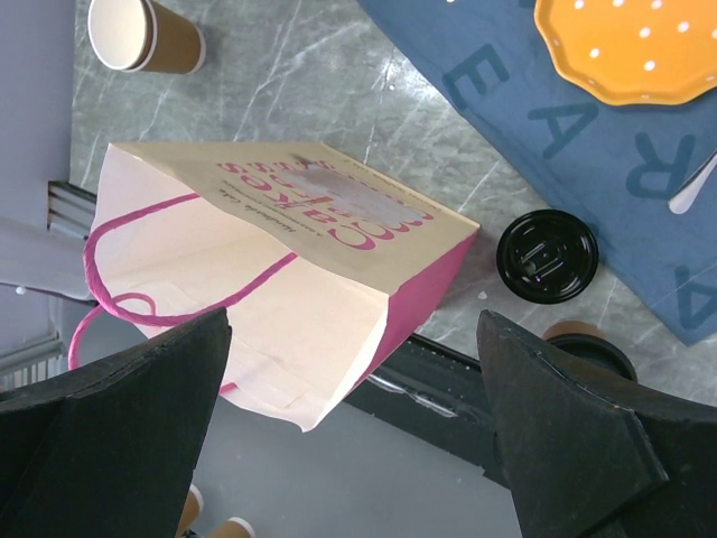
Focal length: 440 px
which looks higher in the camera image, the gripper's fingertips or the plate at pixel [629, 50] In the camera image, the plate at pixel [629, 50] appears higher than the gripper's fingertips.
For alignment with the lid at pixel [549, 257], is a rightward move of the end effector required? yes
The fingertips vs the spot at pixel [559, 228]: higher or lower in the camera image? In the camera image, the fingertips appear lower than the spot at pixel [559, 228].
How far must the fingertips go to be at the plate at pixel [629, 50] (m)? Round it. My estimate: 0.38 m.
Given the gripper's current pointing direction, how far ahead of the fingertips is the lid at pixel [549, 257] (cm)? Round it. Estimated 20 cm.
